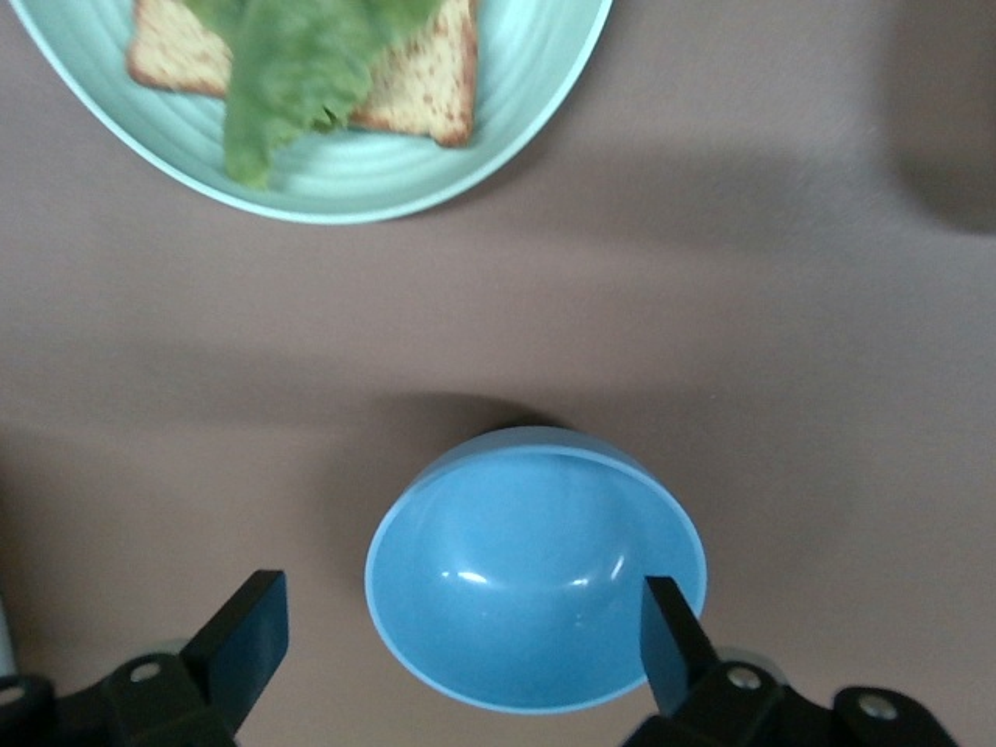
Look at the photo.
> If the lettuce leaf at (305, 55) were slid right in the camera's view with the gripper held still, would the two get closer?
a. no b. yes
b.
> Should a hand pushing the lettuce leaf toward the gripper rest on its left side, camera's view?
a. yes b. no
a.
